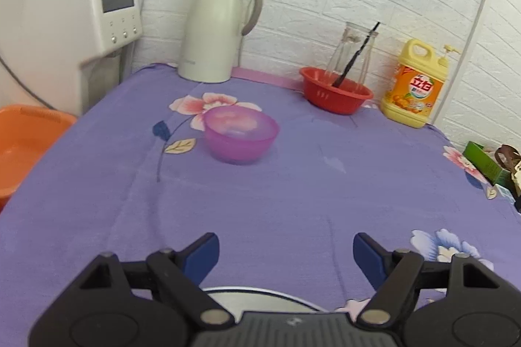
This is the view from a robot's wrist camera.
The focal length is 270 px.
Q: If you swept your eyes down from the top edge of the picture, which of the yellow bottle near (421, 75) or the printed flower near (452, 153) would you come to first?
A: the yellow bottle
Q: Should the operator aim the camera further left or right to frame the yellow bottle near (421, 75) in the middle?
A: right
